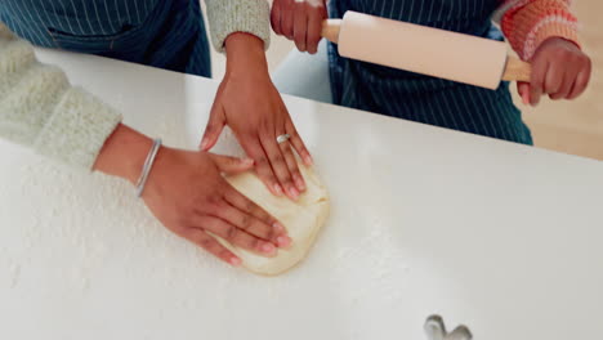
Can I get the width of the rolling pin at <425, 50>? [inches] No need to be exact. Leave out the unit.

2

Depth estimate for the rolling pin at <425, 50>, please. [inches] No need to be exact. Leave out the unit.

38

